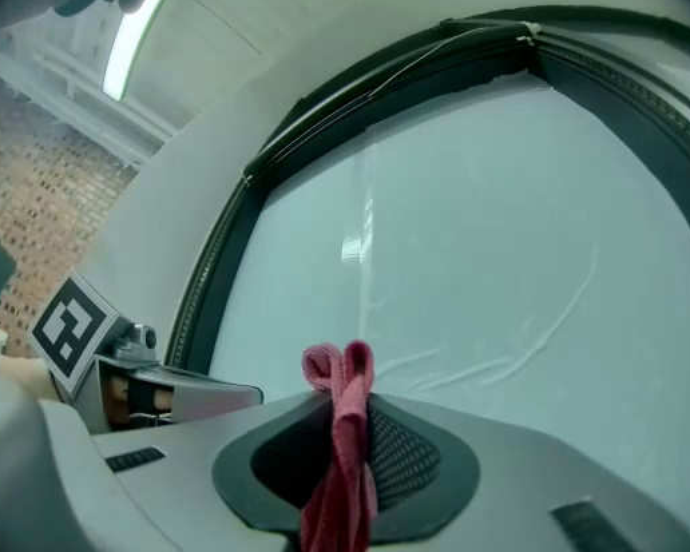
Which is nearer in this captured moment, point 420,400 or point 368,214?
point 420,400

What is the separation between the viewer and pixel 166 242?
0.45m

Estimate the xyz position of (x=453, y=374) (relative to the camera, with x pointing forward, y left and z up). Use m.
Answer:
(0.147, -0.093, -0.083)

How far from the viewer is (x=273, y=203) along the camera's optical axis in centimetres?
58.8

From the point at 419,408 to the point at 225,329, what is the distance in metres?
0.47

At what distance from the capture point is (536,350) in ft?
0.38

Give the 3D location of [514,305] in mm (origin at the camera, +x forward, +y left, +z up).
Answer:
(141, -145, -23)

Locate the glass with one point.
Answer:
[500,247]

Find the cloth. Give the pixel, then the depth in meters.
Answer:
[341,468], 0.080 meters

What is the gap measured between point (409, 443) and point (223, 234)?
60.9 centimetres

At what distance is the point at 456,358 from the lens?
5.98 inches

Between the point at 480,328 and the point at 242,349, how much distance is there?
379 mm

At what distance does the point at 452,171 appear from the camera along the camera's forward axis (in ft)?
0.80

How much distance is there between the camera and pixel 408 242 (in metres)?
0.24

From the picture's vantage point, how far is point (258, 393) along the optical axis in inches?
5.92

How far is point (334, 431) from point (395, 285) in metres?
0.17

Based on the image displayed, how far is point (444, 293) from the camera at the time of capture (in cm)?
18.5

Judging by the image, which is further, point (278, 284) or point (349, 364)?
point (278, 284)

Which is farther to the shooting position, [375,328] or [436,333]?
[375,328]
